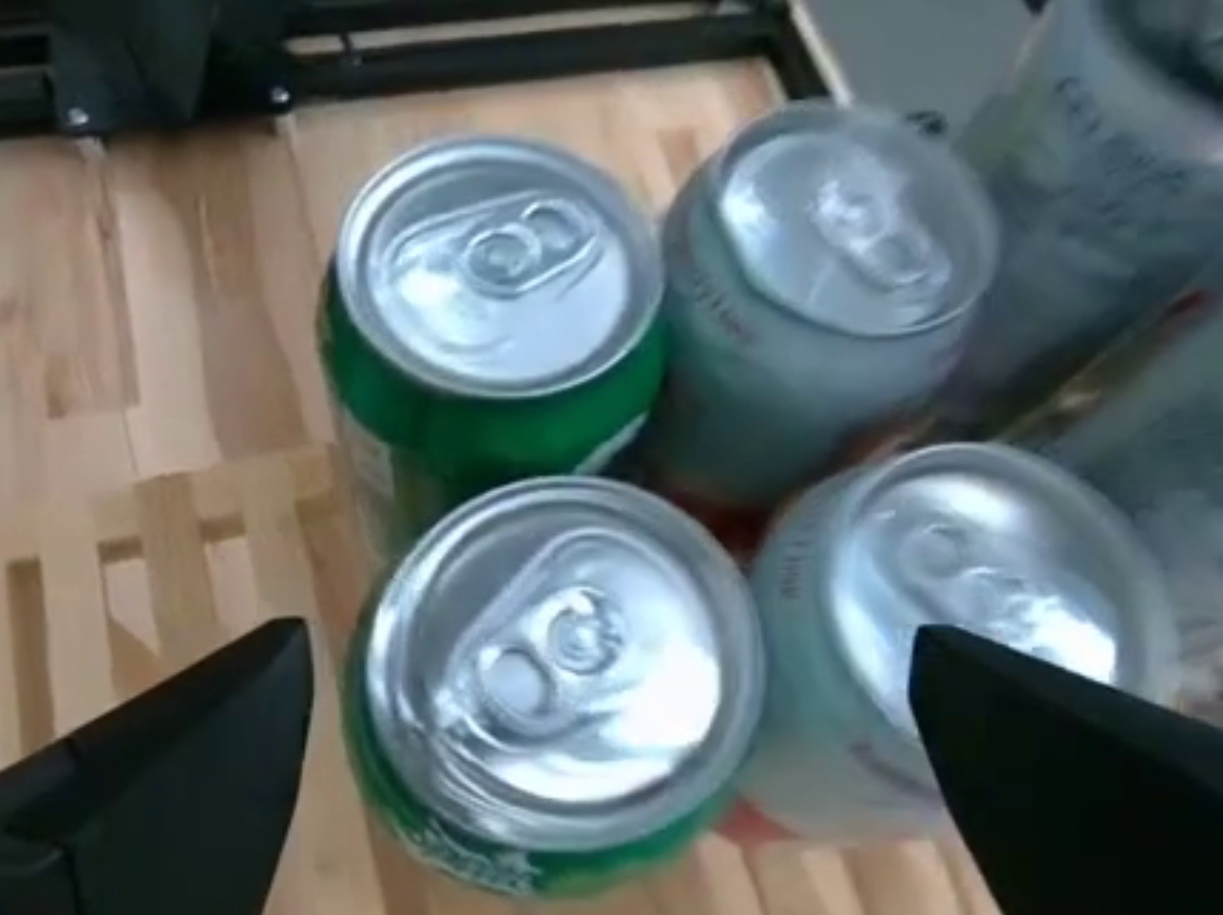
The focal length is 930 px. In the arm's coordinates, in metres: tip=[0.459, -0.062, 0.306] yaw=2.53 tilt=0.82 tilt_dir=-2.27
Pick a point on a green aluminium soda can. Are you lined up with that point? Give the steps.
Green aluminium soda can: pixel (551, 685)
Where the gripper would land if lowered vertically: (614, 691)
Offset right in the image ≈ -0.009 m
Offset up in the image ≈ 0.001 m
Image right, in the arm's axes = (cos(yaw), sin(yaw)) = (cos(2.53), sin(2.53)) = (-0.819, 0.574)
Image up, in the arm's axes = (-sin(yaw), cos(yaw)) = (-0.574, -0.819)
Move = offset right × image right + offset up × image up = -0.009 × (-0.819, 0.574) + 0.001 × (-0.574, -0.819) = (0.007, -0.006) m
New position = tip + move = (0.459, -0.062) + (0.007, -0.006) = (0.466, -0.068) m
Distance to move = √(0.007² + (-0.006)²) = 0.009 m
Lined up (within 0.02 m)? 0.009 < 0.02, so yes
